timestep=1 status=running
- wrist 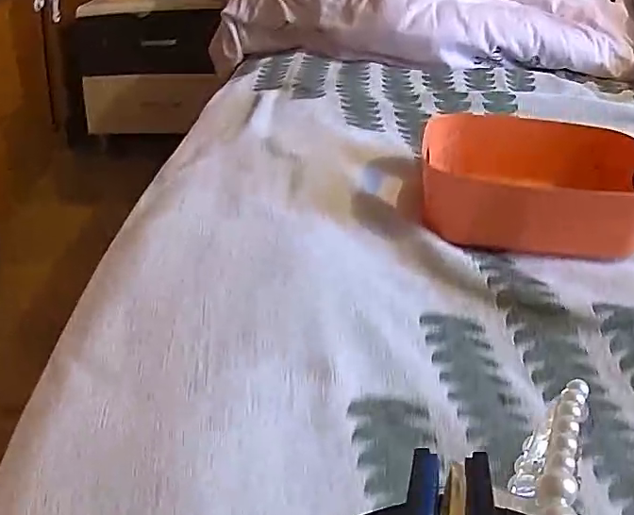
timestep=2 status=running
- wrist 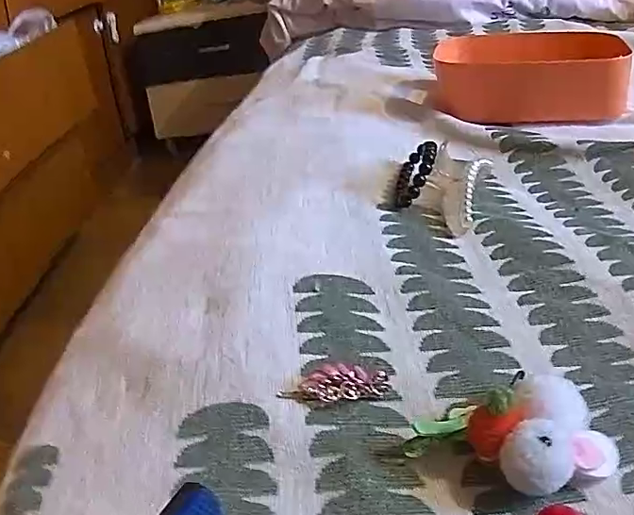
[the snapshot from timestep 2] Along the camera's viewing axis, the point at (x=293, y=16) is 41.7 inches out.
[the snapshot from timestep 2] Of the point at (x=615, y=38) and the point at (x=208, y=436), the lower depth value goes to the point at (x=208, y=436).
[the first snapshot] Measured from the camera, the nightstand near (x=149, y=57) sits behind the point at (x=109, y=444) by 43.4 inches.
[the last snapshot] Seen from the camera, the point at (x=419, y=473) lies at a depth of 8.8 inches.
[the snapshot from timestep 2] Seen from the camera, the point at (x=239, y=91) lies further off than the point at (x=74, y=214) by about 14.3 inches.
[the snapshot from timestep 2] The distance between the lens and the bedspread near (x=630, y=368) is 10.0 inches.
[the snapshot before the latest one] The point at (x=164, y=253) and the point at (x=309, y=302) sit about 5.3 inches from each other.
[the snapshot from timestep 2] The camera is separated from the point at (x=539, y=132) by 20.1 inches.
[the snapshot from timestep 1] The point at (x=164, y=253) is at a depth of 17.4 inches.
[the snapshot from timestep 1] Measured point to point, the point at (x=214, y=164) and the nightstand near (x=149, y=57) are 38.7 inches apart.
